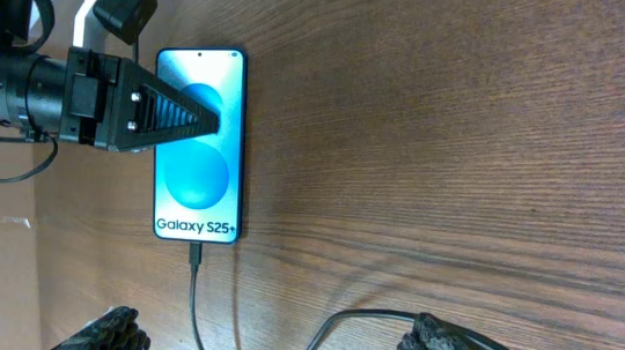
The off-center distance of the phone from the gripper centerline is 65 mm to the left.
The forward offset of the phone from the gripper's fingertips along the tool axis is 217 mm.
